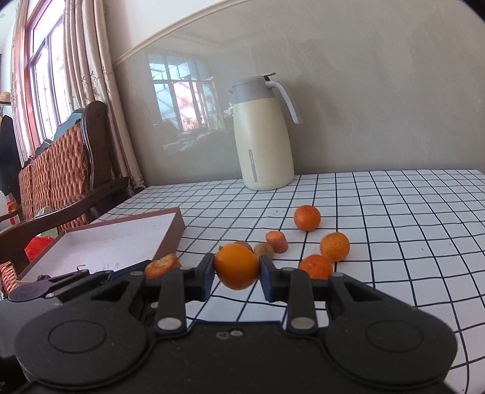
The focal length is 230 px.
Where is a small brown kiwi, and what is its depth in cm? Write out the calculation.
Location: (261, 246)
Edges: (254, 249), (274, 251)
Span in the image = sqrt((274 - 254)^2 + (251 - 249)^2) = 20 px
Physical span ≈ 2.6 cm
Distance = focal length * physical span / span in the image = 230 * 2.6 / 20 = 29.9 cm
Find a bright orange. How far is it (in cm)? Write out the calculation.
Location: (236, 265)
Edges: (224, 245), (248, 286)
Span in the image = sqrt((248 - 224)^2 + (286 - 245)^2) = 48 px
Physical span ≈ 2.8 cm
Distance = focal length * physical span / span in the image = 230 * 2.8 / 48 = 13.4 cm
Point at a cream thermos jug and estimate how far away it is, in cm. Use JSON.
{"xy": [263, 147], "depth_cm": 49.8}
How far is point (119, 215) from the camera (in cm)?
59.9
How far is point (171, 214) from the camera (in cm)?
42.9
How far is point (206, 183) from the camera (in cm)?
70.7
